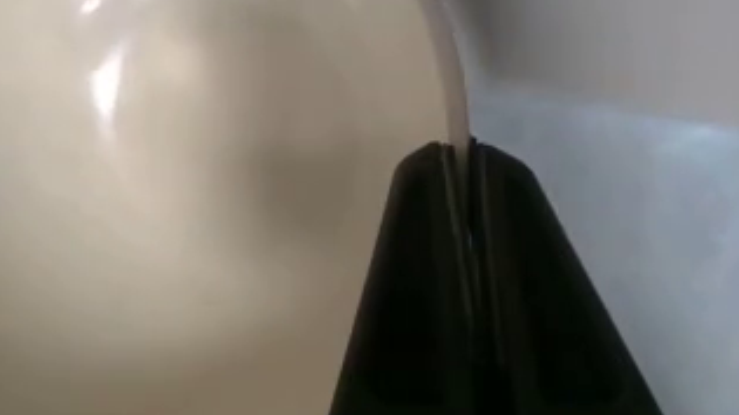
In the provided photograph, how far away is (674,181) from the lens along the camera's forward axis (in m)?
0.69

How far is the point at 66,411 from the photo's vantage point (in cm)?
16.8

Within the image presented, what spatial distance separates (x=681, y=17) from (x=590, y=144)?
0.19 m

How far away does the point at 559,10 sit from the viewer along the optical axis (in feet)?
1.86

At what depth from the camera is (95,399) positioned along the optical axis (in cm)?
17.0

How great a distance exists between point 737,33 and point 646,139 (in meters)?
0.18

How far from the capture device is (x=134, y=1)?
0.18m

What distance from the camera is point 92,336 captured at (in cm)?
17.8

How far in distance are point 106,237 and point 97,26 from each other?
5.0cm

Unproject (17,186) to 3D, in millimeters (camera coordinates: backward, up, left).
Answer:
(-184, 5, 82)

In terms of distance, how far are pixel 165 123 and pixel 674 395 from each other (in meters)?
0.61

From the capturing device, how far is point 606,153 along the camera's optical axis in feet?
2.34

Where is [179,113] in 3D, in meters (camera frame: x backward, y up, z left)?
(-0.188, 0.023, 0.045)

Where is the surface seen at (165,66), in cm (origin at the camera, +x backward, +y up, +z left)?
(-18.6, 3.4, 4.9)

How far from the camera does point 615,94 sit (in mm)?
566

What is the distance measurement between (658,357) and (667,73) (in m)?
0.27

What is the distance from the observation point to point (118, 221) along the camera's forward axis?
0.19 metres
